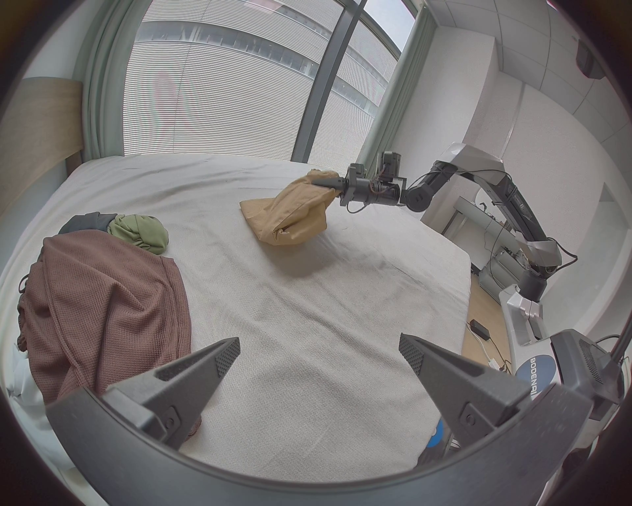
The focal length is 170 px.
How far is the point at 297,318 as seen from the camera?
0.250 m

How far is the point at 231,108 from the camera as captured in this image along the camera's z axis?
34.15 inches

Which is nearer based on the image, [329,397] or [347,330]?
[329,397]

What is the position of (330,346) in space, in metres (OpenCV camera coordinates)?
(0.021, 0.134, 0.229)

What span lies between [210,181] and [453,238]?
2.896 meters

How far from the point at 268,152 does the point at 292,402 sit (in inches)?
60.98

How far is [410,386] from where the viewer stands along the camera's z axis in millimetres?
198

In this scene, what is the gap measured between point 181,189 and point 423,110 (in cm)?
240.9

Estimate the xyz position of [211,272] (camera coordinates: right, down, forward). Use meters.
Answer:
(-0.176, 0.032, 0.259)

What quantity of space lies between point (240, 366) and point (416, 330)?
1.046 ft

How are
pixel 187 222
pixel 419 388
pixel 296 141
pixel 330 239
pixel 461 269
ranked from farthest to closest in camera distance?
pixel 296 141, pixel 461 269, pixel 330 239, pixel 187 222, pixel 419 388

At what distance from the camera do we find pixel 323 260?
1.254ft

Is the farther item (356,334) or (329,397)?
(356,334)

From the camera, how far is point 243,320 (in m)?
0.217

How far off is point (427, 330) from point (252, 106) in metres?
1.541

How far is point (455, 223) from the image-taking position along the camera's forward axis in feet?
6.640

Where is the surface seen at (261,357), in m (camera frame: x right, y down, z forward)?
(-0.067, 0.130, 0.187)

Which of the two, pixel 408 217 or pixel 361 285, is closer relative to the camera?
pixel 361 285

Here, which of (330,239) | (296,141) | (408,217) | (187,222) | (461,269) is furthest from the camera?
(296,141)

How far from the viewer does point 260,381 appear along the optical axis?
0.163m

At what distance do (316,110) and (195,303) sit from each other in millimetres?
1577

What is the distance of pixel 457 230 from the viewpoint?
2.029 metres

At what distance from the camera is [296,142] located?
136.2cm
